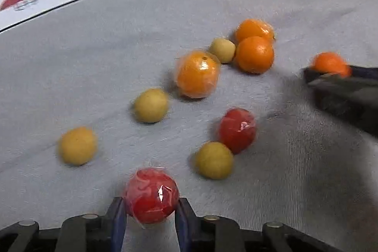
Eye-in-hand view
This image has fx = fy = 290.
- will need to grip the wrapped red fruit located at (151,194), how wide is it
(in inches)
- Close to 1 in.
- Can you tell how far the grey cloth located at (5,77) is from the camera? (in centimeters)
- Estimated at 27 cm.
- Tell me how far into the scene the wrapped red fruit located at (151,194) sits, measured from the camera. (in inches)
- 5 in or so.
